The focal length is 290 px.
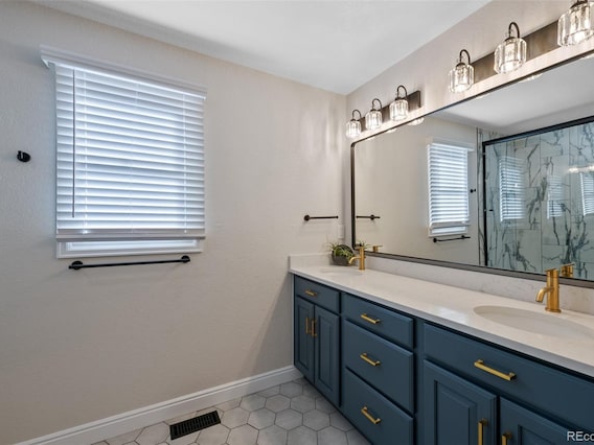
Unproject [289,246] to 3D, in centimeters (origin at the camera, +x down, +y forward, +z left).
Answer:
(19, 225, 6)

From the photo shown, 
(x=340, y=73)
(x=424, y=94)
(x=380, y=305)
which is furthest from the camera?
(x=340, y=73)

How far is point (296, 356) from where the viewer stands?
222 cm

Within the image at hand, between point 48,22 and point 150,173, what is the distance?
912 millimetres

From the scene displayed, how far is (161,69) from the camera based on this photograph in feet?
5.97

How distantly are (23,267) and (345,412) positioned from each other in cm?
192

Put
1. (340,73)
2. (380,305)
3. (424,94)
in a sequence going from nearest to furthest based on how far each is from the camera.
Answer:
(380,305) < (424,94) < (340,73)

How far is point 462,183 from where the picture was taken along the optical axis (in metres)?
1.66

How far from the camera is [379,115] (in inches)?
82.6

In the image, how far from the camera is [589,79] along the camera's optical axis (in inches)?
45.6

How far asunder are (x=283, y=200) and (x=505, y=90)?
1.49 metres

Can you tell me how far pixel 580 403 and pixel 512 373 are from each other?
0.16 metres

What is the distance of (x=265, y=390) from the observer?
211cm

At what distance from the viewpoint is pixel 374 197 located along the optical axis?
225 centimetres

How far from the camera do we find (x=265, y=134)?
215cm

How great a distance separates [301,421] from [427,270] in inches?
48.5

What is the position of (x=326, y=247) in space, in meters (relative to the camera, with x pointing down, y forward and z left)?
(0.21, 2.43, -0.26)

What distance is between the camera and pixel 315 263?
7.66ft

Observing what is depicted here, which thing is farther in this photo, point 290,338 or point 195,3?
point 290,338

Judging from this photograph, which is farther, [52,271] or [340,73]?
[340,73]

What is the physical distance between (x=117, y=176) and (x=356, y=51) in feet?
5.61

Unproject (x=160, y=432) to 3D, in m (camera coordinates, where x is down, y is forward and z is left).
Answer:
(1.24, 1.69, 0.80)
